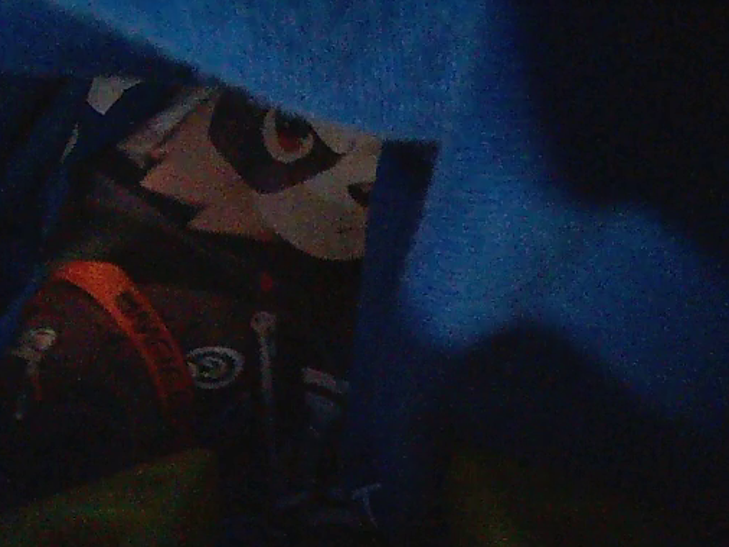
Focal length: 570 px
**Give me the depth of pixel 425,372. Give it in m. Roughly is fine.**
0.09

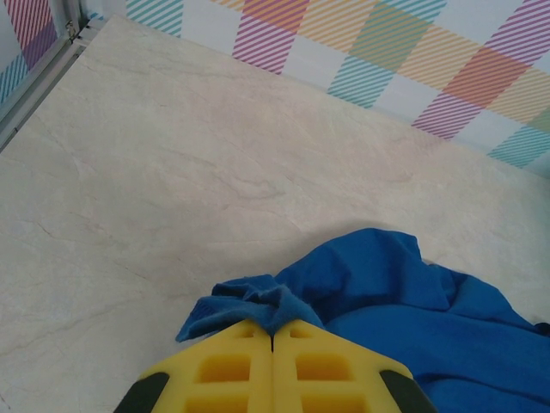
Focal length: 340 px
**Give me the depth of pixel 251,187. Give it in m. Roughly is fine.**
0.45

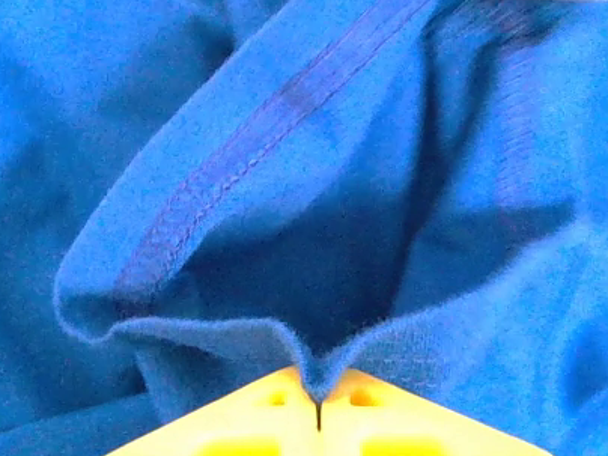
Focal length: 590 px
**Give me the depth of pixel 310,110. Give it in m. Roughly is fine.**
0.12

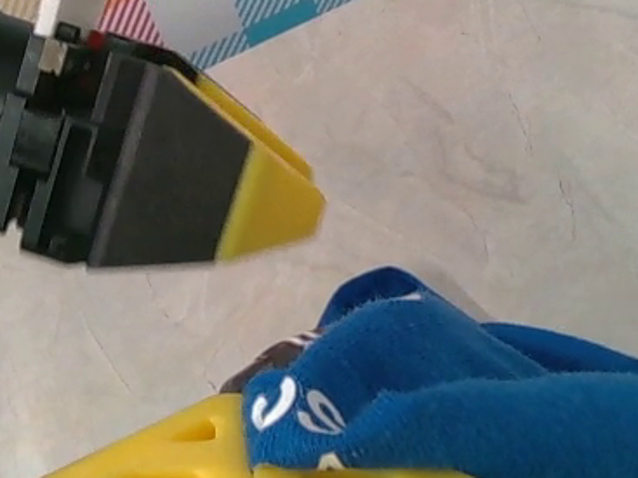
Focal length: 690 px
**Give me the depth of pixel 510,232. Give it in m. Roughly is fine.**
0.46

